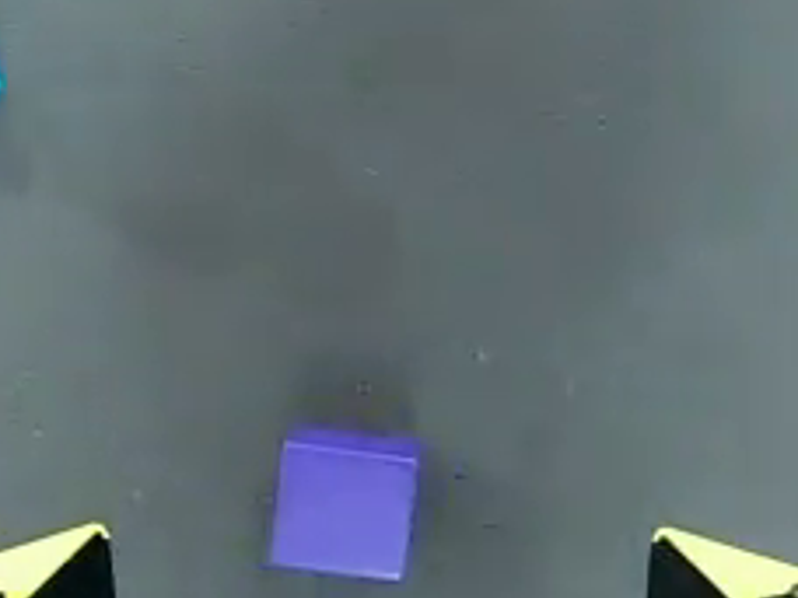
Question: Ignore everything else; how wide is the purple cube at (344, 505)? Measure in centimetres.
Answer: Approx. 3 cm

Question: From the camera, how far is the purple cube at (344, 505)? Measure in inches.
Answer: Approx. 6 in

